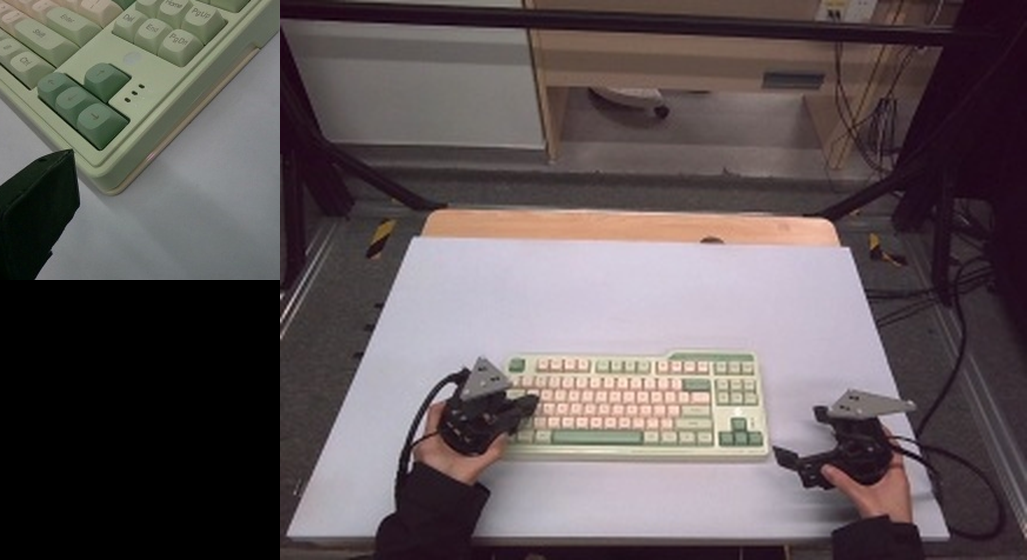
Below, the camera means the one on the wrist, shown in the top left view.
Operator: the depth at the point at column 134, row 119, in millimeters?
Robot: 119 millimeters
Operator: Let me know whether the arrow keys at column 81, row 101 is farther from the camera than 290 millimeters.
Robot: no
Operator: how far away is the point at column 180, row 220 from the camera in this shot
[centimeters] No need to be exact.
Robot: 11 centimeters
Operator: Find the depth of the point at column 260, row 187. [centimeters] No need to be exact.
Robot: 11 centimeters
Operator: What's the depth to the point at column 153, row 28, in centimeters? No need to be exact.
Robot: 14 centimeters
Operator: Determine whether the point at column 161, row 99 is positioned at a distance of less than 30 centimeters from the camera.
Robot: yes
